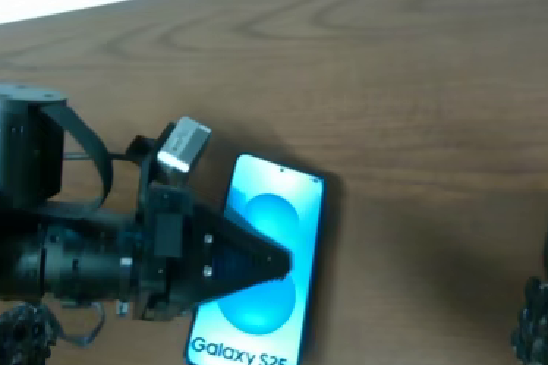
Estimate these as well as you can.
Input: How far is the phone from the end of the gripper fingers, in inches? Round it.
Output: ~9 inches
